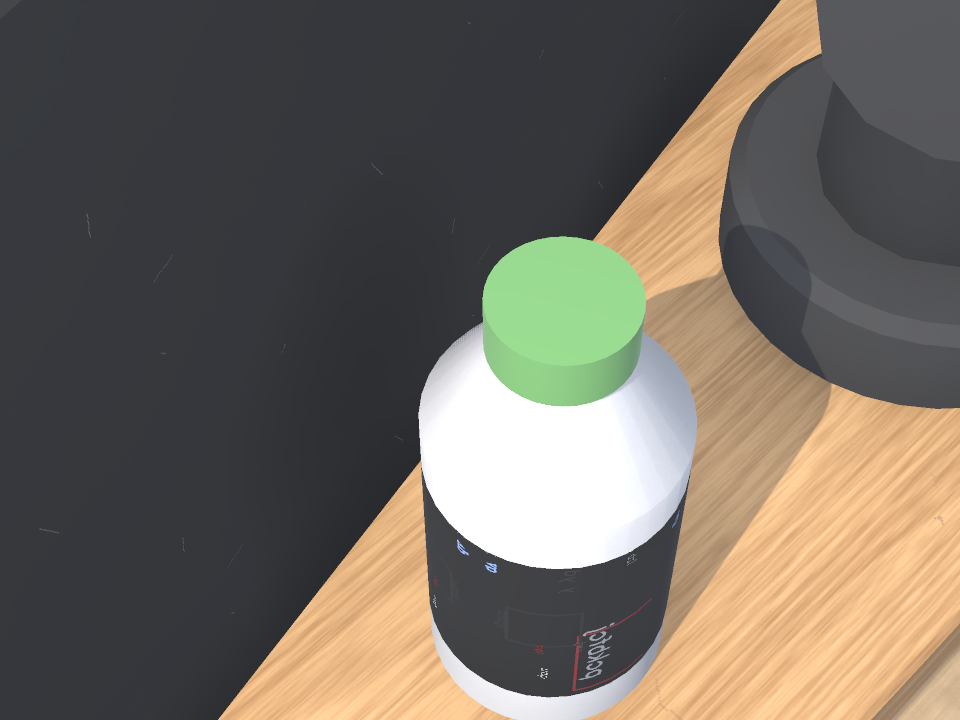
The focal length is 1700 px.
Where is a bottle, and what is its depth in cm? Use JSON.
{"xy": [554, 485], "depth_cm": 32.3}
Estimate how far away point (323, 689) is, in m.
0.403
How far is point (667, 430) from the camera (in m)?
0.331
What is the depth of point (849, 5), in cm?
35.5
